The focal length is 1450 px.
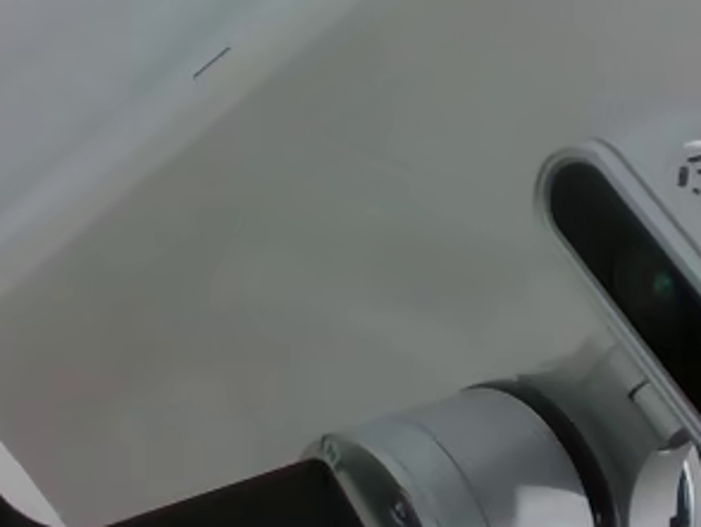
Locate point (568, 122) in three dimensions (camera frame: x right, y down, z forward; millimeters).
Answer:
(246, -160, 1660)

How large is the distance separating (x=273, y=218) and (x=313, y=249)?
0.060 metres

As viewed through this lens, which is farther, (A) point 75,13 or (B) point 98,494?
(B) point 98,494

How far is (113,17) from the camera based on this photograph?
94.4 cm

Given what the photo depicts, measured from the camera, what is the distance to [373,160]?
1.686m

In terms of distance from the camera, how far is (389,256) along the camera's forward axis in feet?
5.596

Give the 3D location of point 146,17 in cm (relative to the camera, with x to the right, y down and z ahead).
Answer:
(-14.2, -17.2, 100.4)

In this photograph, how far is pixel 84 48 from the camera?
0.960 meters

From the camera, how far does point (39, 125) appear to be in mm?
1070

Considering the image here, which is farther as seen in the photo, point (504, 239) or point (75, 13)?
point (504, 239)

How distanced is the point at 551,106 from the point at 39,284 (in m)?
0.647

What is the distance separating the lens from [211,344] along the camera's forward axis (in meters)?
1.744

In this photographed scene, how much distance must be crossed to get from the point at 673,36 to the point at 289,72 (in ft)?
1.407

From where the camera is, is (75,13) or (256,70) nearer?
(75,13)

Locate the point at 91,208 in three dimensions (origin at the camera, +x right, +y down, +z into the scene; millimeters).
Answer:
(-292, -62, 1624)

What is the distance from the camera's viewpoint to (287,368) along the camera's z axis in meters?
1.741

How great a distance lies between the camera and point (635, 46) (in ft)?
5.370

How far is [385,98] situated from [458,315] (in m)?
0.269

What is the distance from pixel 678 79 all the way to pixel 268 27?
0.522 meters

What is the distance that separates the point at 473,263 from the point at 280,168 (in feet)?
0.825

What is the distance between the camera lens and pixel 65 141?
1.183m
